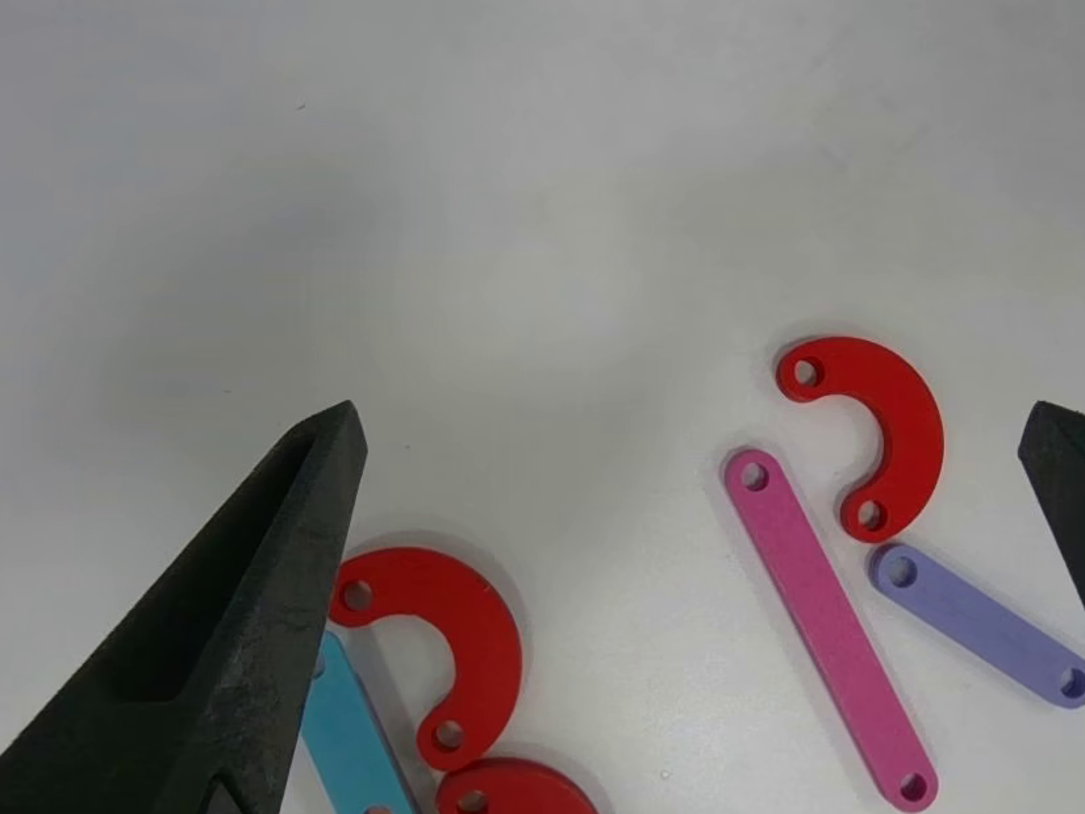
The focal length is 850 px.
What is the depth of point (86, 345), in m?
0.252
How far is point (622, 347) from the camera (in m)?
0.271
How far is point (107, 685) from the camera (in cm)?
7.7
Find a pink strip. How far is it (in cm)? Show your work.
Position in the image: (762, 495)
Edge pixels: (740, 453), (922, 809)
Size in the image = √((922 − 740)² + (809 − 453)²) = 400 px
True size ≈ 13.2 cm
Depth = focal length × true size ÷ size in the image = 850 × 13.2 ÷ 400 = 28.1 cm
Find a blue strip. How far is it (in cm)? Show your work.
Position in the image: (341, 725)
Edge pixels: (332, 804), (400, 774)
Size in the image = √((400 − 332)² + (804 − 774)²) = 74 px
True size ≈ 2.1 cm
Depth = focal length × true size ÷ size in the image = 850 × 2.1 ÷ 74 = 24.1 cm
